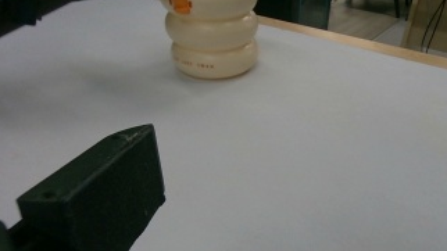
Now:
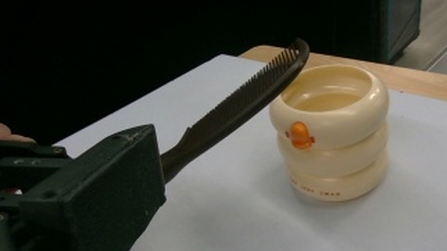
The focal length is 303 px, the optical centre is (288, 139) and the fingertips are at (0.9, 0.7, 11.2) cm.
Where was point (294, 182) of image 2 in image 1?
[177, 59]
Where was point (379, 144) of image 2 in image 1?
[249, 29]
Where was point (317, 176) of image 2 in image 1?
[195, 50]
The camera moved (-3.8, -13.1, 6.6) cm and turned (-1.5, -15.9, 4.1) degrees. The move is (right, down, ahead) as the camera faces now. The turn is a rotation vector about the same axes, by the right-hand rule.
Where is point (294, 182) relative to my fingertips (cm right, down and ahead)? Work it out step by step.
Match in image 1: (177, 59)
Lens distortion: small
With the camera's turn undone = (177, 59) rotated by (1.5, 15.9, -4.1) degrees = (260, 60)
Disparity in y = 60 − 182 = -122 px
Pixels from centre = 60 − 139 = -79 px
Depth = (focal length × move down − pixels from centre × move ahead) / disparity = (303 × (-13.1) − (-79) × 6.6) / (-122) = (-3969.3 − (-521.4)) / (-122) = -3447.9 / (-122) = 28.3 cm
Right of the camera = (x − centre x) × depth / focal length = (294 − 288) × 28.3 / 303 = 0.6 cm
Down from the camera = (y − centre y) × depth / focal length = (182 − 139) × 28.3 / 303 = 4.0 cm
Offset = (right, down, depth) − fingertips = (0.6, 4.0, 28.3) − (0.9, 0.7, 11.2) = (-0.3, 3.3, 17.1) cm
Is that point where the fingertips would close? no
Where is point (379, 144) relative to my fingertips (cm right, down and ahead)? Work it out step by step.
Match in image 1: (249, 29)
Lens distortion: small
With the camera's turn undone = (249, 29) rotated by (1.5, 15.9, -4.1) degrees = (325, 20)
Disparity in y = 20 − 144 = -124 px
Pixels from centre = 20 − 139 = -119 px
Depth = (focal length × move down − pixels from centre × move ahead) / disparity = (303 × (-13.1) − (-119) × 6.6) / (-124) = (-3969.3 − (-785.4)) / (-124) = -3183.9 / (-124) = 25.7 cm
Right of the camera = (x − centre x) × depth / focal length = (379 − 288) × 25.7 / 303 = 7.7 cm
Down from the camera = (y − centre y) × depth / focal length = (144 − 139) × 25.7 / 303 = 0.4 cm
Offset = (right, down, depth) − fingertips = (7.7, 0.4, 25.7) − (0.9, 0.7, 11.2) = (6.8, -0.3, 14.5) cm
Is that point where the fingertips would close? no
